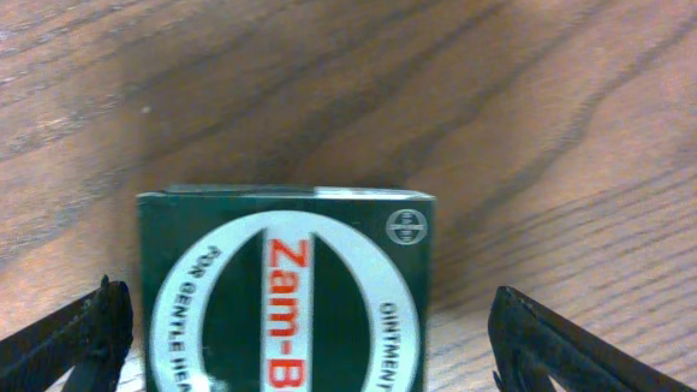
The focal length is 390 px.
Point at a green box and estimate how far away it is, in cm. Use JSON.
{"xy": [285, 267], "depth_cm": 8.1}
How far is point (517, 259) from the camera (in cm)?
10.9
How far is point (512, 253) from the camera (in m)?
0.109
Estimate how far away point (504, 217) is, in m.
0.108
